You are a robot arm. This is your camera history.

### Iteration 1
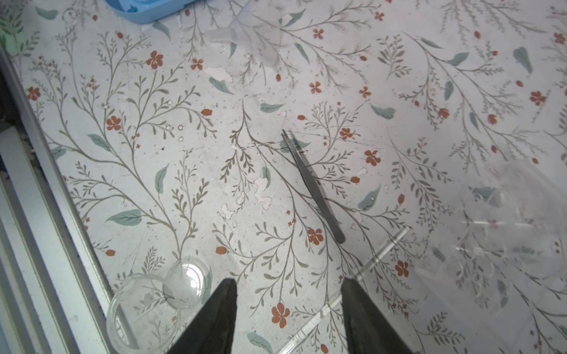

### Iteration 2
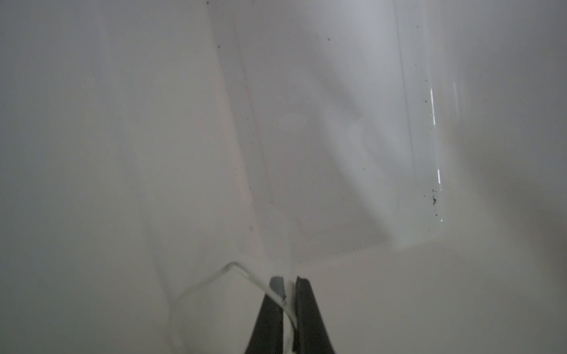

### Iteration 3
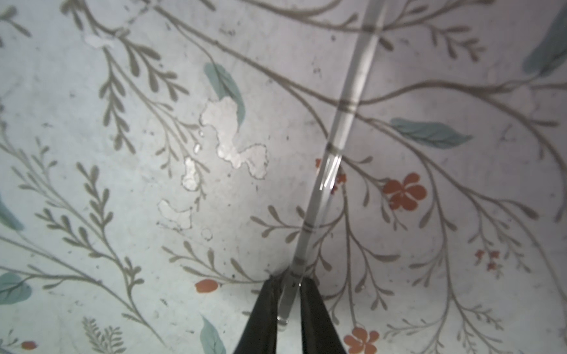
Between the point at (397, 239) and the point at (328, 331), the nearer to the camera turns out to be the point at (328, 331).
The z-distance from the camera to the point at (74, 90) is 8 centimetres.
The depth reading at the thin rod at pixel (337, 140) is 8 centimetres.
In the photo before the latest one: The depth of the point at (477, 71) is 19 centimetres.
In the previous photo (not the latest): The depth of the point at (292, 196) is 21 centimetres.
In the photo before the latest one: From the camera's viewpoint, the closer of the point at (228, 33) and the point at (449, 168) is the point at (228, 33).
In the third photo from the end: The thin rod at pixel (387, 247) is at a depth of 21 centimetres.
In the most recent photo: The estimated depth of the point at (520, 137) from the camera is 7 centimetres.
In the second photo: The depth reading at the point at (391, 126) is 20 centimetres.
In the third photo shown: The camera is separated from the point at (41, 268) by 10 centimetres.
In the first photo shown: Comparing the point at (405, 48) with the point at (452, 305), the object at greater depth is the point at (405, 48).
